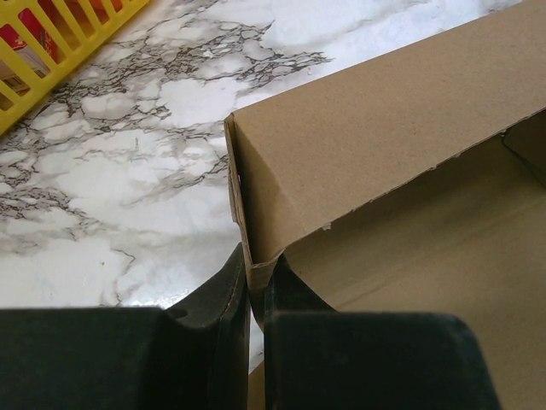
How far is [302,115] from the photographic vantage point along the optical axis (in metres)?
0.097

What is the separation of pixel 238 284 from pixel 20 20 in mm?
227

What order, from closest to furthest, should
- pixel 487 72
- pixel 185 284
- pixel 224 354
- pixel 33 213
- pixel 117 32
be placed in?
pixel 224 354 < pixel 487 72 < pixel 185 284 < pixel 33 213 < pixel 117 32

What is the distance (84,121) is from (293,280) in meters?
0.217

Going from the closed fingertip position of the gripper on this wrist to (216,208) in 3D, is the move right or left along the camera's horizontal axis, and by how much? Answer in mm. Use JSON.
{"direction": "left", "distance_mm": 31}

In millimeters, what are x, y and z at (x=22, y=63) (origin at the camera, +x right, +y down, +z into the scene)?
(-160, -92, 209)

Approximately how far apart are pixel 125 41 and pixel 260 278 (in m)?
0.250

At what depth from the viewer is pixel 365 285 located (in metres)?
0.169

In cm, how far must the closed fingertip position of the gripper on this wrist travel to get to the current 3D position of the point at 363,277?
5.7

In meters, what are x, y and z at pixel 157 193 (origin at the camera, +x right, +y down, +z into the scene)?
(-0.077, -0.010, 0.218)

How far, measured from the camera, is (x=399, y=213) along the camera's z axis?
0.586 ft

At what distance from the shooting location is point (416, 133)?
0.090 m

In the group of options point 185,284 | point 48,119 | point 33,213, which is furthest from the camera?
point 48,119

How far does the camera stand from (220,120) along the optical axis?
9.16 inches

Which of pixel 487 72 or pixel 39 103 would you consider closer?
pixel 487 72

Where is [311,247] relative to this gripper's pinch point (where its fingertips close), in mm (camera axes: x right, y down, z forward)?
(25, 1, 26)

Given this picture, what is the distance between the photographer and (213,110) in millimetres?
236

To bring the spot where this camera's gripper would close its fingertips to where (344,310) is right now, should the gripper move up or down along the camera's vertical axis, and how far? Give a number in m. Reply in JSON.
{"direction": "down", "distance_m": 0.032}

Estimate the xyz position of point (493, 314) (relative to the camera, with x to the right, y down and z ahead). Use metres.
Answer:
(0.107, 0.052, 0.163)

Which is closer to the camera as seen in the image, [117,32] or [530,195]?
[530,195]

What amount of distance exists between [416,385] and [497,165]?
20.4 centimetres

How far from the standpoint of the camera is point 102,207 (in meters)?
0.217

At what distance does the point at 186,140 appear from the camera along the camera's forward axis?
229 millimetres

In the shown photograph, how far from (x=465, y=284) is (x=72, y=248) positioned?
228 mm

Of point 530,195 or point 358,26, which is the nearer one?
point 530,195

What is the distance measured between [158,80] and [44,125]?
0.088 m

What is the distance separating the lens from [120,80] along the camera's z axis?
24.9 centimetres
